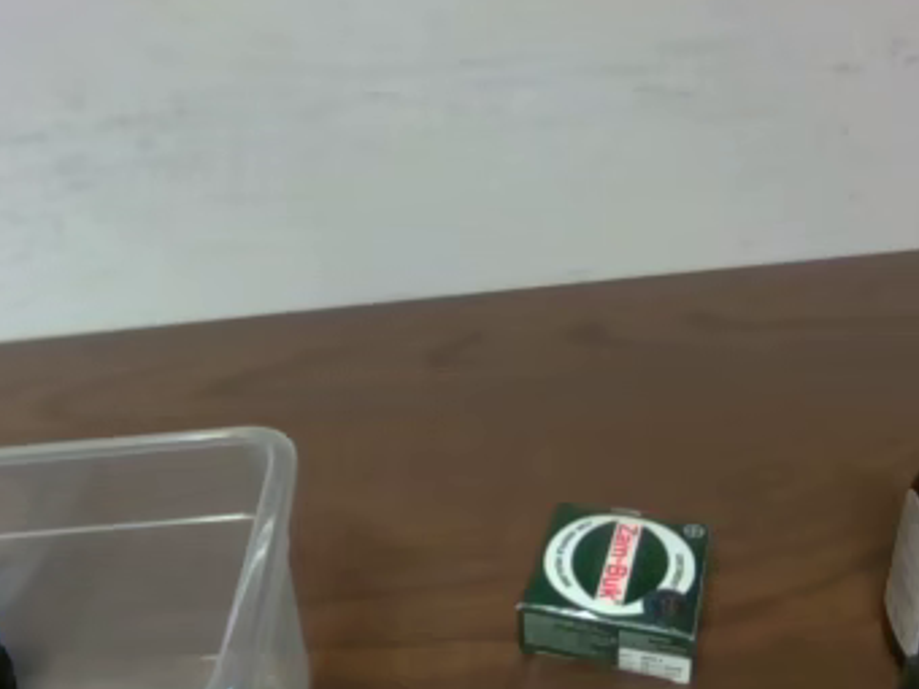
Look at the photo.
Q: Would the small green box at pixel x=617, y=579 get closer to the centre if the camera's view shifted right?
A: yes
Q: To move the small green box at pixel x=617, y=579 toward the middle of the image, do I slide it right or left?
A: left
